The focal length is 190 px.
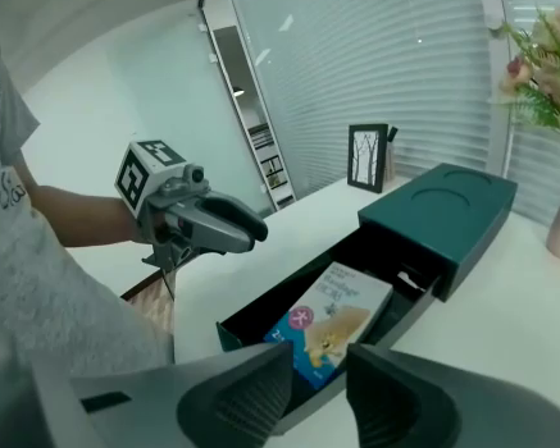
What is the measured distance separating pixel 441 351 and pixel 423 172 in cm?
43.5

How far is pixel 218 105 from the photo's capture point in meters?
1.76

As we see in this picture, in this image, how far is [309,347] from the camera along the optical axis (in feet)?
0.54

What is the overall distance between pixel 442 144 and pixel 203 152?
1.95 m

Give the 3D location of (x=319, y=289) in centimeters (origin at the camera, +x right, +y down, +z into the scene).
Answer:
(4.6, 7.9, 21.9)

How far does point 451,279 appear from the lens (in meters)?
0.14

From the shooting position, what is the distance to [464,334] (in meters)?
0.12

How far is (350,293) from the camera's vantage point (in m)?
0.20

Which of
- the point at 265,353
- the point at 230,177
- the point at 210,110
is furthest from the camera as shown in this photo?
the point at 230,177

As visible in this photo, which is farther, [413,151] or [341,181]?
[341,181]

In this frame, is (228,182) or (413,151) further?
(228,182)

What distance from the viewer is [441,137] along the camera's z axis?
1.051 ft

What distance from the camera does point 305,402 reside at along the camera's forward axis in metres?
0.11

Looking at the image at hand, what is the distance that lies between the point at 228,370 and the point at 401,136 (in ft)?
1.85

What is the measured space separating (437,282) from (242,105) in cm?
384.8

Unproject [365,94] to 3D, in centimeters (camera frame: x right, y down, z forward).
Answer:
(22.0, -37.2, 45.8)

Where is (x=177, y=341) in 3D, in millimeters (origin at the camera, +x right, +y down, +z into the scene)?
(-171, 178, 267)

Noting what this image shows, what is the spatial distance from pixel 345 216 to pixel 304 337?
0.880 ft

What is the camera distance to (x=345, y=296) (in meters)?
0.20

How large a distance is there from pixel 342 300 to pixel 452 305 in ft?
0.44

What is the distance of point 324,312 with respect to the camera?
0.19 meters

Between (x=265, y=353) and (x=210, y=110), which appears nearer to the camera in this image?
(x=265, y=353)

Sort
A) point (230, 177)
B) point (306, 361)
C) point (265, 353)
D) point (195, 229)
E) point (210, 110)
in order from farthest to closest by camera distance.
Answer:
point (230, 177), point (210, 110), point (195, 229), point (306, 361), point (265, 353)
